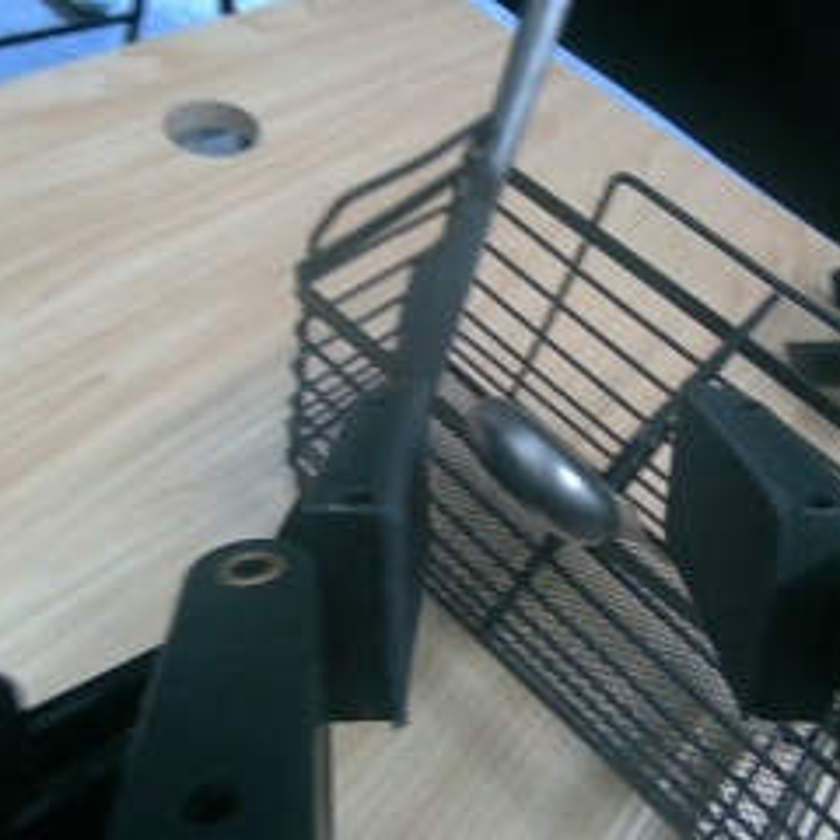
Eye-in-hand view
distance from camera to the spoon at column 540, row 474? A rough figure will do. Its depth is about 7 inches.
What would the spoon at column 540, row 474 measure tip to tip? A rough figure will do. Approximately 2 inches.
